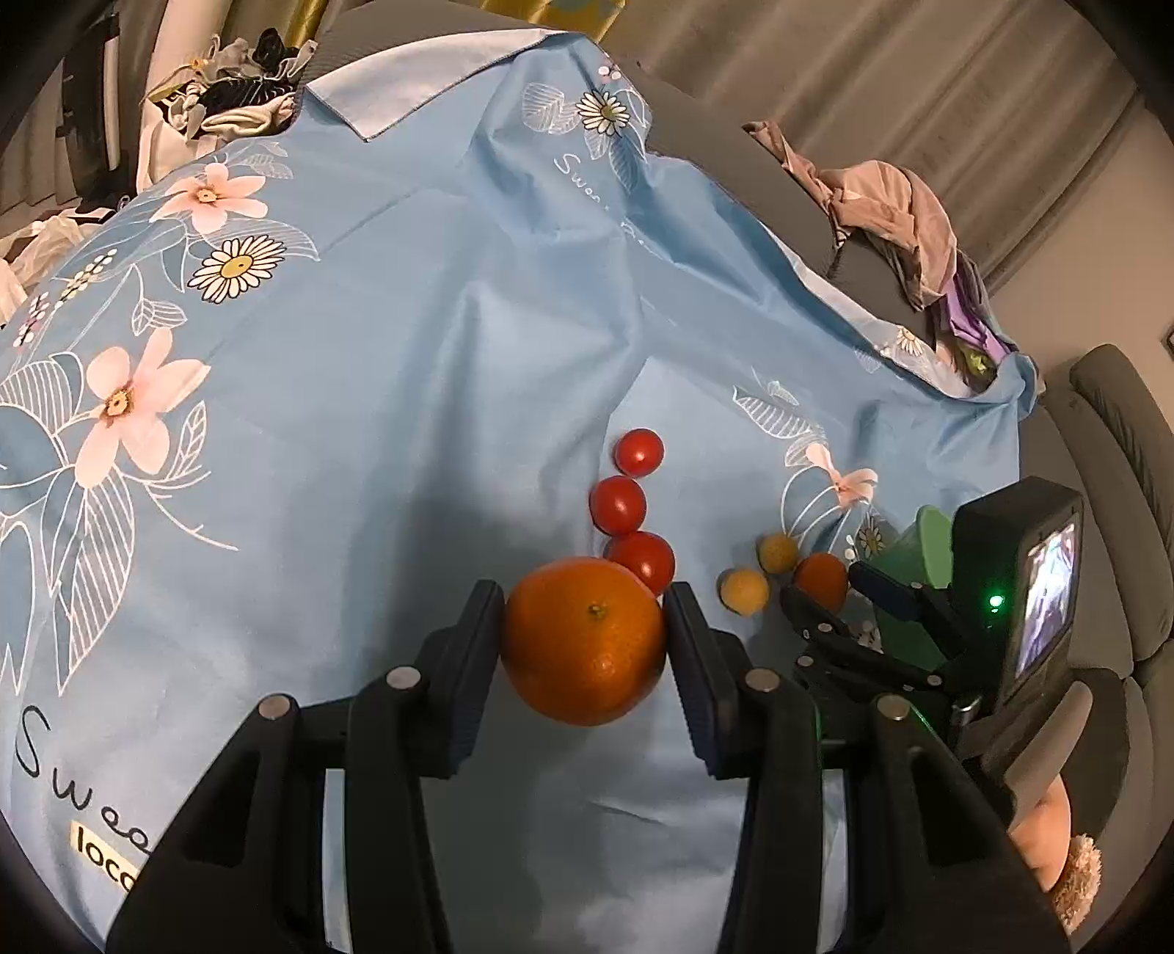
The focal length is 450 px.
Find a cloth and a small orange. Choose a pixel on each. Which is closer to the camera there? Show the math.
Cloth: at (874, 197), depth ≈ 46.9 cm
Small orange: at (585, 627), depth ≈ 9.9 cm
Comparison: 9.9 < 46.9
Answer: small orange
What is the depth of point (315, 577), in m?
0.142
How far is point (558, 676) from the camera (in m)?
0.096
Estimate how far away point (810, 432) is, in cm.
33.3
